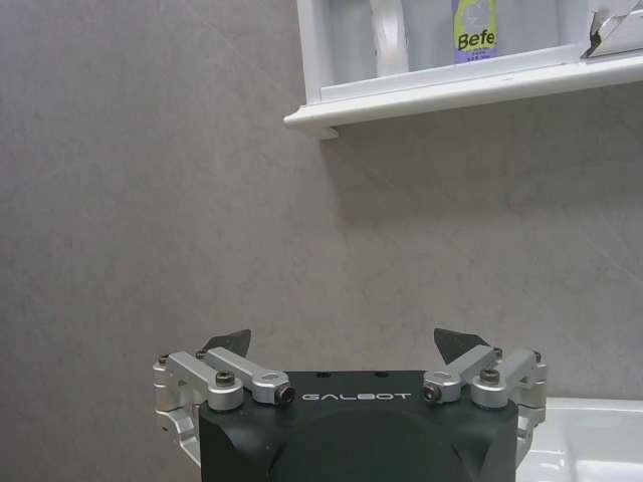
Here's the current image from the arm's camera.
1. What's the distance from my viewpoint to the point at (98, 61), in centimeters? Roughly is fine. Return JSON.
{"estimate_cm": 63}
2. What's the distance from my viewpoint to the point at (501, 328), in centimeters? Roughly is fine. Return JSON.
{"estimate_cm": 51}
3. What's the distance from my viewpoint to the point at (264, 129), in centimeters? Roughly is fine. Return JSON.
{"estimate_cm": 57}
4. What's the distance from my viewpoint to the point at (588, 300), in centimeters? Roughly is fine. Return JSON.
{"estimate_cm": 48}
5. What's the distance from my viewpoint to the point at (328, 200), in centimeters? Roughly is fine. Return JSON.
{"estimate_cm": 55}
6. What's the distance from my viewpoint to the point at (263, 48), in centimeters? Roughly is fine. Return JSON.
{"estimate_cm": 56}
